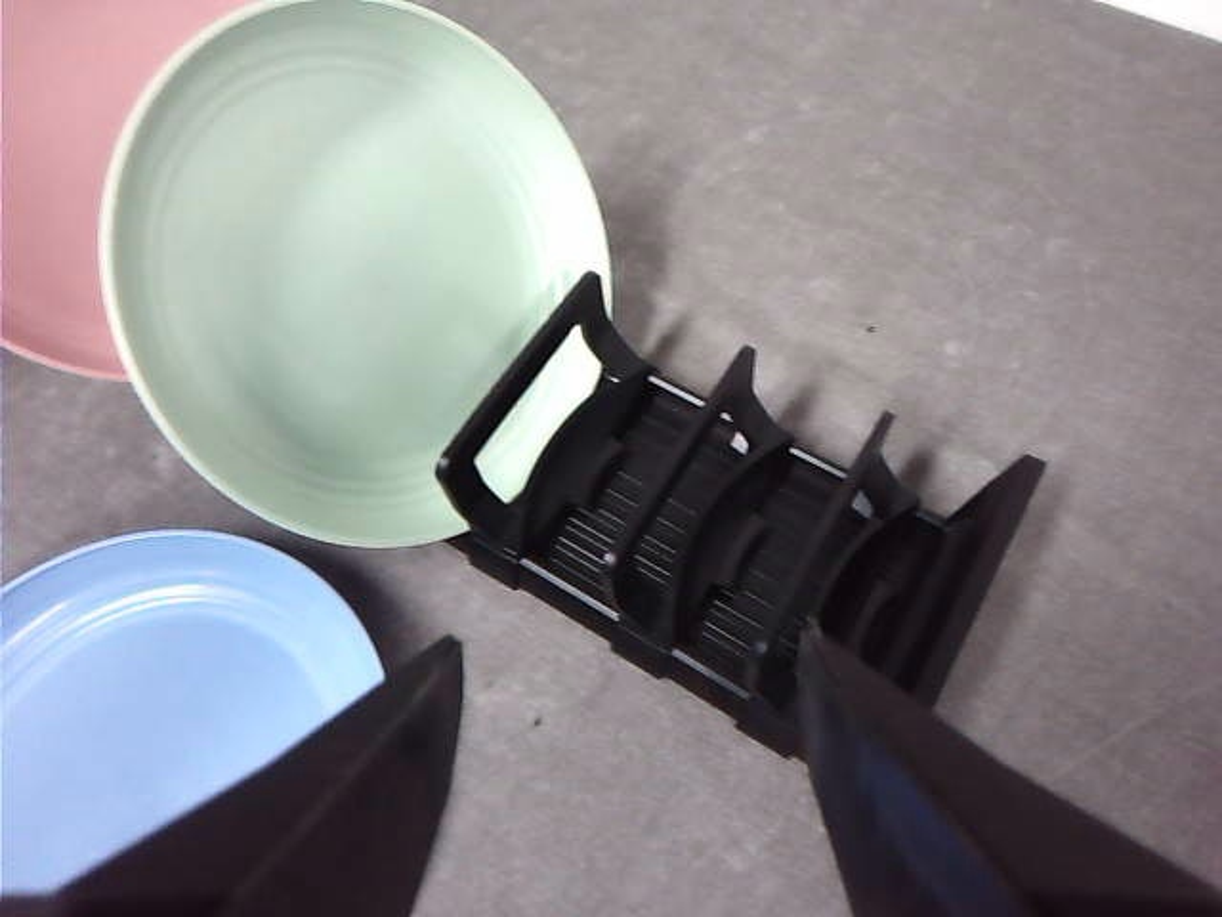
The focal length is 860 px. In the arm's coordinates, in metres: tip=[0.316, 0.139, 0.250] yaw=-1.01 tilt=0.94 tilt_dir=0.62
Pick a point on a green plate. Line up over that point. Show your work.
Green plate: pixel (350, 209)
Where the gripper would land: (669, 870)
Error right in the picture ≈ -0.115 m
Error up in the picture ≈ 0.215 m
Picture right, in the arm's axes = (cos(yaw), sin(yaw)) = (cos(-1.01), sin(-1.01)) = (0.532, -0.847)
Picture up, in the arm's axes = (-sin(yaw), cos(yaw)) = (0.847, 0.532)
Move = error right × picture right + error up × picture up = -0.115 × (0.532, -0.847) + 0.215 × (0.847, 0.532) = (0.121, 0.212) m
Target = tip + move = (0.316, 0.139) + (0.121, 0.212) = (0.437, 0.351) m
Distance to move = √(0.121² + 0.212²) = 0.244 m
Lined up before the move (within 0.02 m)? 0.244 ≥ 0.02, so no
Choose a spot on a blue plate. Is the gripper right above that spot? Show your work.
Blue plate: pixel (172, 658)
Where the gripper would land: (669, 870)
Error right in the picture ≈ -0.195 m
Error up in the picture ≈ 0.074 m
Picture right, in the arm's axes = (cos(yaw), sin(yaw)) = (cos(-1.01), sin(-1.01)) = (0.532, -0.847)
Picture up, in the arm's axes = (-sin(yaw), cos(yaw)) = (0.847, 0.532)
Move = error right × picture right + error up × picture up = -0.195 × (0.532, -0.847) + 0.074 × (0.847, 0.532) = (-0.041, 0.205) m
Target = tip + move = (0.316, 0.139) + (-0.041, 0.205) = (0.275, 0.344) m
Distance to move = √((-0.041)² + 0.205²) = 0.209 m
Lined up (within 0.02 m)? 0.209 ≥ 0.02, so no
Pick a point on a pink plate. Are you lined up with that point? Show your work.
Pink plate: pixel (83, 58)
Where the gripper would land: (669, 870)
Error right in the picture ≈ -0.240 m
Error up in the picture ≈ 0.297 m
Picture right, in the arm's axes = (cos(yaw), sin(yaw)) = (cos(-1.01), sin(-1.01)) = (0.532, -0.847)
Picture up, in the arm's axes = (-sin(yaw), cos(yaw)) = (0.847, 0.532)
Move = error right × picture right + error up × picture up = -0.240 × (0.532, -0.847) + 0.297 × (0.847, 0.532) = (0.124, 0.361) m
Target = tip + move = (0.316, 0.139) + (0.124, 0.361) = (0.440, 0.500) m
Distance to move = √(0.124² + 0.361²) = 0.382 m
Lined up (within 0.02 m)? 0.382 ≥ 0.02, so no
